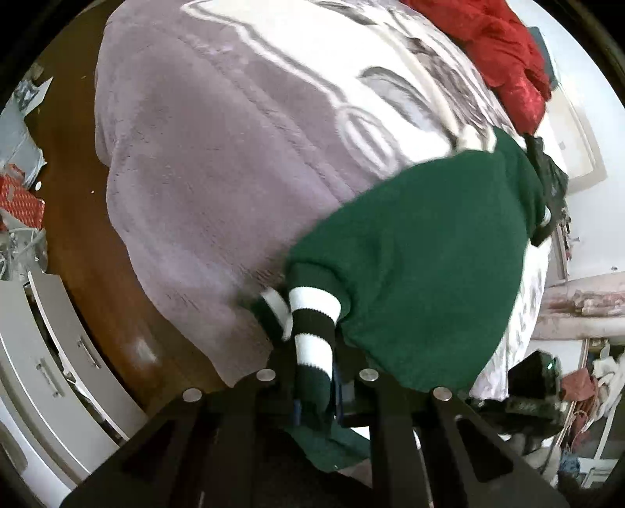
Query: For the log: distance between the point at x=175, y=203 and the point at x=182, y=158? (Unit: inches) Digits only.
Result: 1.8
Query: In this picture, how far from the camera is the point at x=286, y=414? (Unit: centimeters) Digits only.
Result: 6.2
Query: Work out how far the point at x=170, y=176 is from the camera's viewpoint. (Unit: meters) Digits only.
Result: 0.181
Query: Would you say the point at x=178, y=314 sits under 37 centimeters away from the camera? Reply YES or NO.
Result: YES.
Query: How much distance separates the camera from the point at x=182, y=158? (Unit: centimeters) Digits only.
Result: 18.5
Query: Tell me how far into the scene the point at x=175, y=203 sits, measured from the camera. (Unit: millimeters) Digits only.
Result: 183
